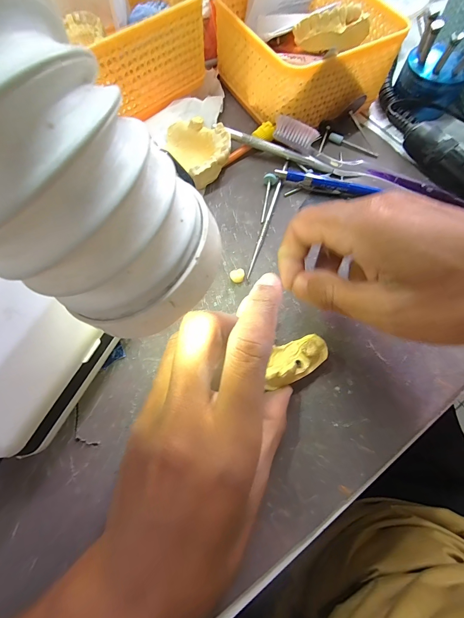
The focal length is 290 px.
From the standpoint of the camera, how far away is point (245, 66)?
10.25 inches

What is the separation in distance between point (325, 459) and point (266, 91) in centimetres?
29.4

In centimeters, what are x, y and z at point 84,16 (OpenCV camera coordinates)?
(-13.4, -26.6, 26.2)

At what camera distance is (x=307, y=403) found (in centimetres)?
19.3

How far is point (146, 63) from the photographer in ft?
0.753

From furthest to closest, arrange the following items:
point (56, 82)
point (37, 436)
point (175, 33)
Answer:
point (175, 33)
point (37, 436)
point (56, 82)

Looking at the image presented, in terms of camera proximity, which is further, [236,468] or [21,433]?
[21,433]

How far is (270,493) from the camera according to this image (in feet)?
0.580

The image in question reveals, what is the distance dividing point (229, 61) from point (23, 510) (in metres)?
0.393

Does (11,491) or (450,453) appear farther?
(450,453)

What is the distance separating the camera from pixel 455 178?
0.244 m

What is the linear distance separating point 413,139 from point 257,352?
0.881 feet

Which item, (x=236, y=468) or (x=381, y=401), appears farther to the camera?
(x=381, y=401)

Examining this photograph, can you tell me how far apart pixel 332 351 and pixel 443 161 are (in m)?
0.193

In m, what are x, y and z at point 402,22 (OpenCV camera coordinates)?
(0.147, -0.247, 0.249)

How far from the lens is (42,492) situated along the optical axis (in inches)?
6.89

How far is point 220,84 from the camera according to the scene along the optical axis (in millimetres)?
296

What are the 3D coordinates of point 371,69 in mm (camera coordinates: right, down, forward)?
(124, -214, 257)

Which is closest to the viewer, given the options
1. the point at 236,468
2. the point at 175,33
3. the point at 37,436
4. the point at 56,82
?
the point at 56,82

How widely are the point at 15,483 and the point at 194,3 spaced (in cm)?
36.3

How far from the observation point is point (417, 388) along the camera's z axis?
7.77 inches

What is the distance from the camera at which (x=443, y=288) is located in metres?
0.120

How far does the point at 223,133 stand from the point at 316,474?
26.9 cm
